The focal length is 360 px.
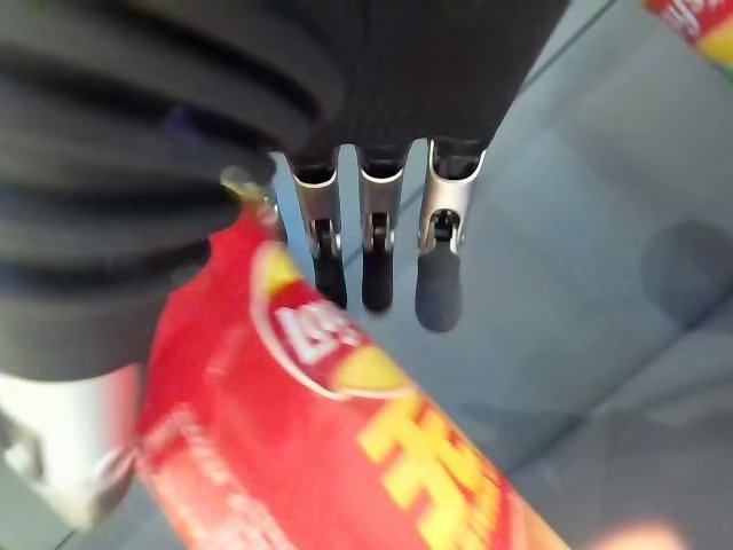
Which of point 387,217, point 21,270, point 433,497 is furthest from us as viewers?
point 387,217

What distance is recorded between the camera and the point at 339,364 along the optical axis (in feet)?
0.332

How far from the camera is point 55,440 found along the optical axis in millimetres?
81

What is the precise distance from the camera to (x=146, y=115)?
0.164ft

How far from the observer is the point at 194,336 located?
3.93 inches

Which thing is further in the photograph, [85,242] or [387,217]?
[387,217]

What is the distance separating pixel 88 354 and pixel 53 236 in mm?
24

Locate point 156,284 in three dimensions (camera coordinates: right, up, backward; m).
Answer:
(-0.037, 0.002, -0.070)

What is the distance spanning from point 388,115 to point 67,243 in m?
0.066

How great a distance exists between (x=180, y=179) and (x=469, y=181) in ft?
0.303

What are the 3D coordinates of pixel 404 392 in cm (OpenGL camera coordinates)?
(1.6, -2.8, -10.2)

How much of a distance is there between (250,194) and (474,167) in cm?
6.9

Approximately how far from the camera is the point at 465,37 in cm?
5.8

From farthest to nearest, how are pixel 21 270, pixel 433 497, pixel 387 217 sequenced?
1. pixel 387 217
2. pixel 433 497
3. pixel 21 270

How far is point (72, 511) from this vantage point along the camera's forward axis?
0.096 m

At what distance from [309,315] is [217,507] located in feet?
0.178

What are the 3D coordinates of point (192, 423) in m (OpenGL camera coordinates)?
(-0.041, -0.034, -0.095)

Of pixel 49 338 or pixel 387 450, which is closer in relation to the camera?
pixel 49 338

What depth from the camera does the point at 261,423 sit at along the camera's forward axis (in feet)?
0.311

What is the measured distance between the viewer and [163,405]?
97mm

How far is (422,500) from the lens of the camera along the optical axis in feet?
0.295

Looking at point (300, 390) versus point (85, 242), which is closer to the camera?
point (85, 242)

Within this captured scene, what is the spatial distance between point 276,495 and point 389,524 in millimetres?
28
